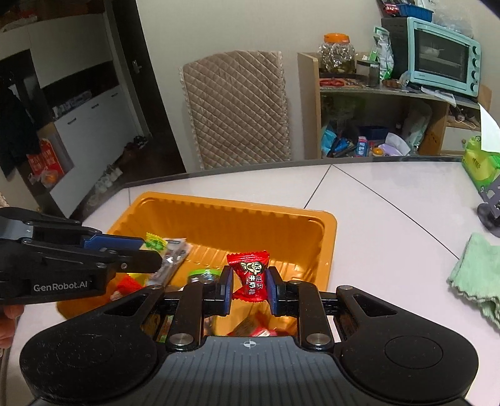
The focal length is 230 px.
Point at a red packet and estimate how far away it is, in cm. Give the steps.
Location: (249, 265)
Edges: (247, 252), (252, 302)
Size in the image = √((252 − 247)² + (302 − 252)²) = 50 px
Real size ≈ 3.2 cm
Distance = focal length × real size ÷ size in the image = 230 × 3.2 ÷ 50 = 14.7 cm
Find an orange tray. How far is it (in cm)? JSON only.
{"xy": [297, 237], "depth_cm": 25.4}
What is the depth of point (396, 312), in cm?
6.4
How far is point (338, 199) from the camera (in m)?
0.350
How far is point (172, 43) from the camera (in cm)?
89.8
